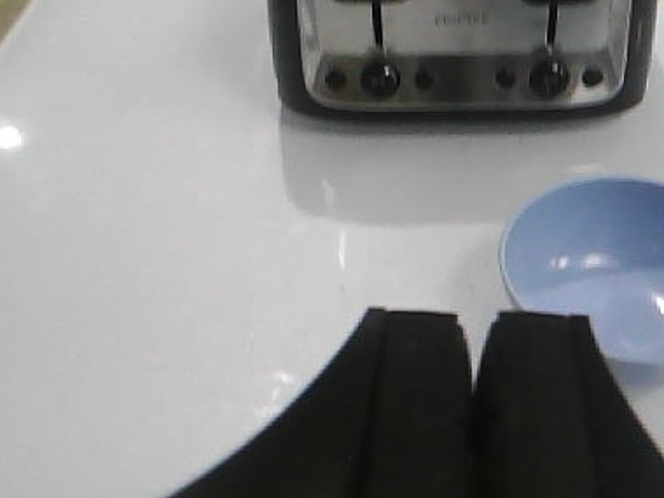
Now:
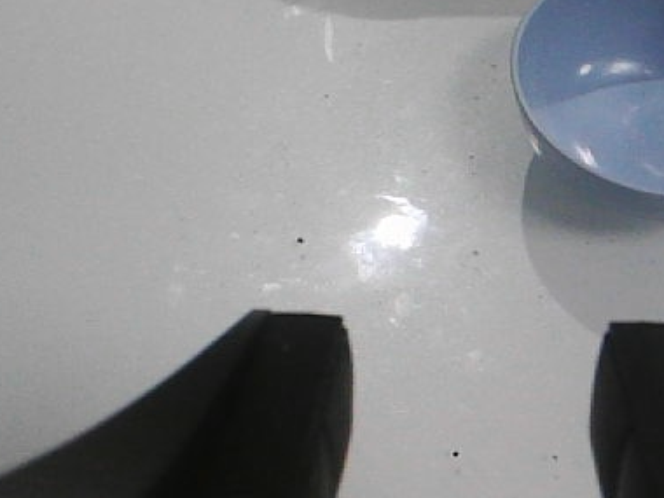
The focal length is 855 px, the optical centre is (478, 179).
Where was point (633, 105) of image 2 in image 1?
[605, 294]
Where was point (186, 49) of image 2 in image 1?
[223, 254]
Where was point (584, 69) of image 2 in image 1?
[562, 262]
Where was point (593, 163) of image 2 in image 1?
hidden
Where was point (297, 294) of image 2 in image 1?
hidden
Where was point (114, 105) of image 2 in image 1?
[159, 300]
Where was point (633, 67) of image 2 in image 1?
[603, 261]
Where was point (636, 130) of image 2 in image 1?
[609, 314]
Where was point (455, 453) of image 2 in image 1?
out of view
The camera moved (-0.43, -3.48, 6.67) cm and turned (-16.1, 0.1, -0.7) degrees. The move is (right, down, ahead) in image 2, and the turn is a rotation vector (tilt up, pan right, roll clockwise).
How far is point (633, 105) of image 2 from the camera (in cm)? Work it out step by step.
Same point in image 1: (605, 294)
Lens distortion: small
With the camera's turn undone = (605, 294) rotated by (16.1, -0.1, 0.7) degrees = (604, 54)
Disparity in y = 54 - 105 = -51 px
Pixels from centre = 54 - 179 = -125 px
Depth = (focal length * move down - pixels from centre * move ahead) / disparity = (855 * (-3.48) - (-125) * 6.67) / (-51) = (-2975.4 - (-833.75)) / (-51) = -2141.65 / (-51) = 42.0 cm
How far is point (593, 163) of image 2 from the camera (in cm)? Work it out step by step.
Same point in image 1: hidden, so can't triangulate
Depth: about 40.1 cm
